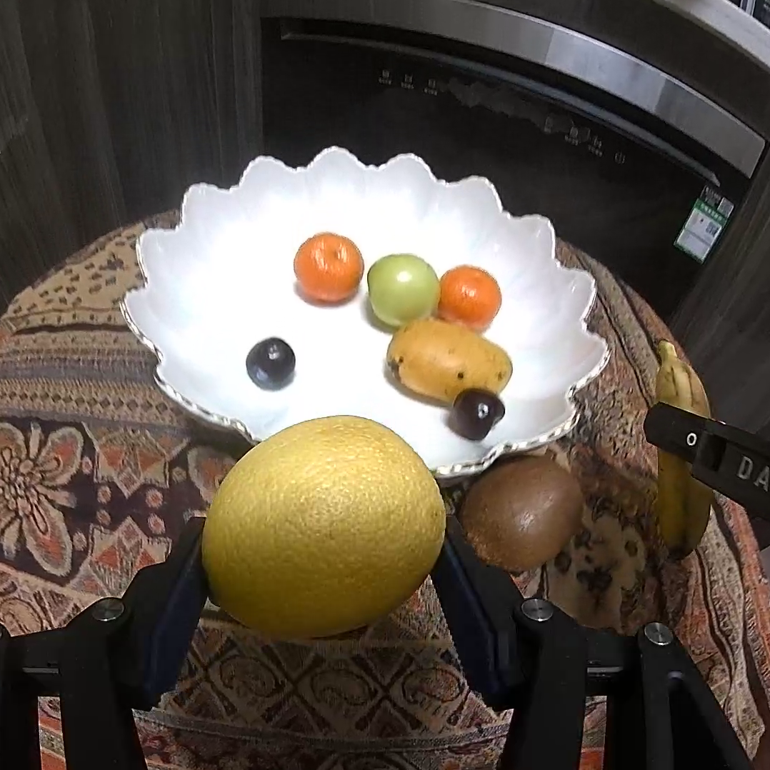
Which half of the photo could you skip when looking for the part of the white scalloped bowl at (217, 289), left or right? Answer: right
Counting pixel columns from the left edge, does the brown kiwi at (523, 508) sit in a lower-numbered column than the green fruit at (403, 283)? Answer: no
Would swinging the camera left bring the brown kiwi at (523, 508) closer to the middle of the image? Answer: no
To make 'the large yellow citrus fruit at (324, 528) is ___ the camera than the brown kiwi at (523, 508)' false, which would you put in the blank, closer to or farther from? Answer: farther from
